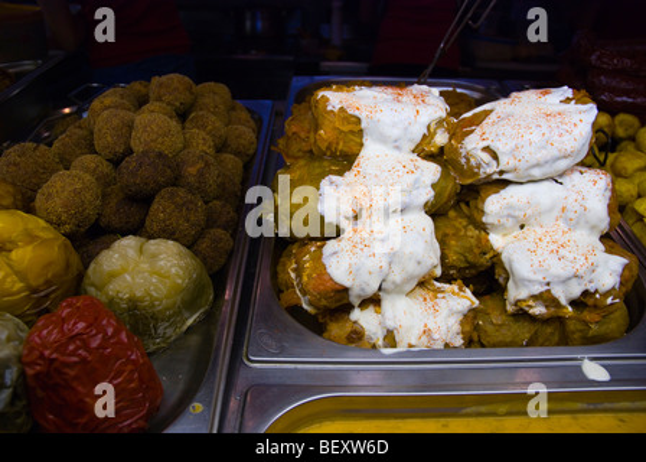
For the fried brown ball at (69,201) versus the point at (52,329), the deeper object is the fried brown ball at (69,201).
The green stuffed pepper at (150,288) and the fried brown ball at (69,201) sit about 11.3 cm from each other.
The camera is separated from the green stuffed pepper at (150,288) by 44.3 cm.
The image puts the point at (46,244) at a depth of 43.2 cm.
